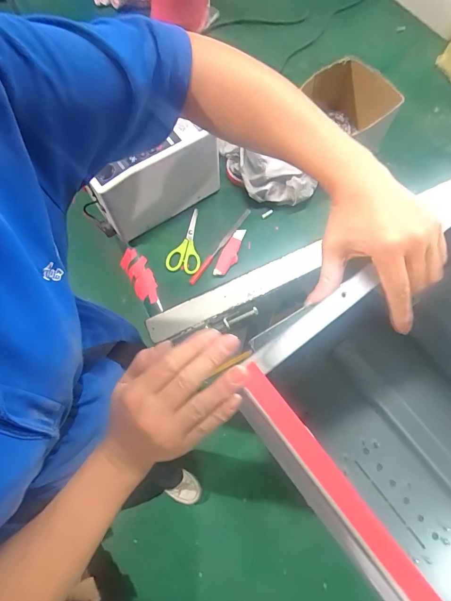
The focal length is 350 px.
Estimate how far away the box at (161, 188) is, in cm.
57.3
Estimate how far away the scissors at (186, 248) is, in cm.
61.8
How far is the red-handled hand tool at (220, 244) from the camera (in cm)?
61.7
